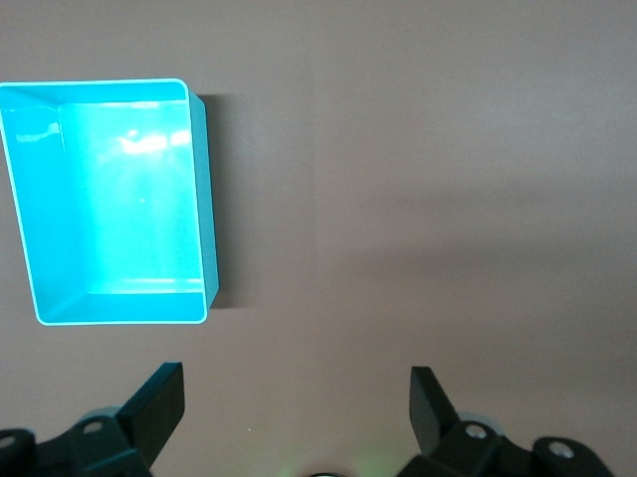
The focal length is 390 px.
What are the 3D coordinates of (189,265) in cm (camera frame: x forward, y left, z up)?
(61.8, 21.2, -3.7)

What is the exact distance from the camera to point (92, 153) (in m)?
0.581

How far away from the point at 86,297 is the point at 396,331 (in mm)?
509

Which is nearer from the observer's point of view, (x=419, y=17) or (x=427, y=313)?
(x=419, y=17)

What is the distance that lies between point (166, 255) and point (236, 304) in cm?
13.6

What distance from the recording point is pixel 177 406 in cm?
14.8

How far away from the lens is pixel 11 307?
63.3 cm

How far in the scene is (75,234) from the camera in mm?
603

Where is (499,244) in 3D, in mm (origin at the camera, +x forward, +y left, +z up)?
(611, -282, -3)

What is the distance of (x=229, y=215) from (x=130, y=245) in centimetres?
16.7

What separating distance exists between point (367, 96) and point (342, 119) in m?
0.049

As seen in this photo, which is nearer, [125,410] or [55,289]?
[125,410]

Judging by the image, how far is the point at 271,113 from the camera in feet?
1.868

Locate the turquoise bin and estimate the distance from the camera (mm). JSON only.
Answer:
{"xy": [196, 199], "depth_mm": 508}

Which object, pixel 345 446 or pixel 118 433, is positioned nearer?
pixel 118 433

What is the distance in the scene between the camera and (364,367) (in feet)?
2.152

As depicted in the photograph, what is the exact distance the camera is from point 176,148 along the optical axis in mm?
580

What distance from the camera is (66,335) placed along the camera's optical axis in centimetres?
64.4
